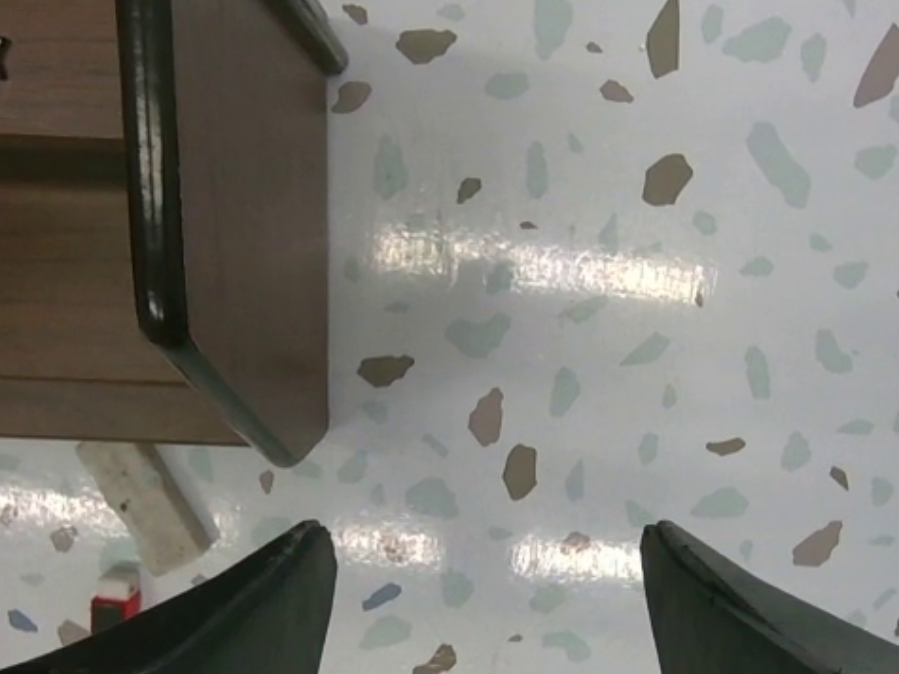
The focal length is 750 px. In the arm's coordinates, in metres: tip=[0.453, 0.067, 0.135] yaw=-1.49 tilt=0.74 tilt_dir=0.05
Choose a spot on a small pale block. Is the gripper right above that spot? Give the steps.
Small pale block: at (133, 479)
Spot straight below the gripper: (478, 448)
Error right in the picture ≈ -0.120 m
Error up in the picture ≈ -0.009 m
Picture right, in the arm's axes = (cos(yaw), sin(yaw)) = (cos(-1.49), sin(-1.49)) = (0.081, -0.997)
Picture up, in the arm's axes = (-sin(yaw), cos(yaw)) = (0.997, 0.081)
Move = error right × picture right + error up × picture up = -0.120 × (0.081, -0.997) + (-0.009) × (0.997, 0.081) = (-0.019, 0.119) m
Target = tip + move = (0.453, 0.067) + (-0.019, 0.119) = (0.434, 0.186) m
Length of the move = √((-0.019)² + 0.119²) = 0.121 m
Lined up (within 0.02 m)? 0.121 ≥ 0.02, so no
